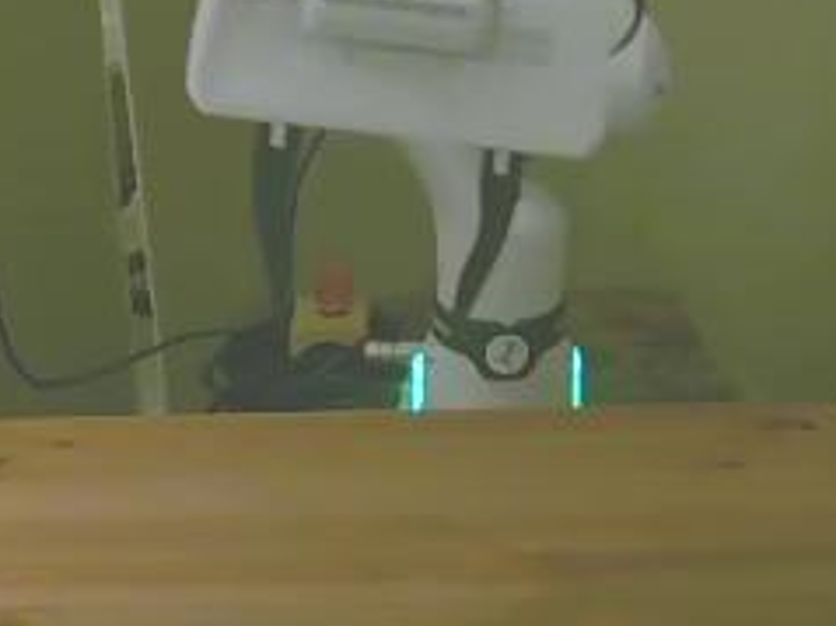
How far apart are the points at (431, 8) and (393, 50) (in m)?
0.025
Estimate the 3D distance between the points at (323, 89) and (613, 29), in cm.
13.3
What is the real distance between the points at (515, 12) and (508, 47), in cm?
1.5
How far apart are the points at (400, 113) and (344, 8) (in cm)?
5.3
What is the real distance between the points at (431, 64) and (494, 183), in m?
0.061
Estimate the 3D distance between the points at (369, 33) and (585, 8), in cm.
9.6
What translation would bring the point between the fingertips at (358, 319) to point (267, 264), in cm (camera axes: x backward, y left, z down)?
1.3, 4.5, -2.5
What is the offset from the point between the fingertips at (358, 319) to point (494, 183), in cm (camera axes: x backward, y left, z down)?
4.0, -6.2, -5.8
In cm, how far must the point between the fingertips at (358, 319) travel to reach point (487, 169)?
9.6
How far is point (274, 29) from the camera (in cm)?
62.1
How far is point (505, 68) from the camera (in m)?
0.612
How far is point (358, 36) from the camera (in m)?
0.617
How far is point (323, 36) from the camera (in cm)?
61.9
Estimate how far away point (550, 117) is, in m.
0.615
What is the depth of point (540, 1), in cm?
60.1
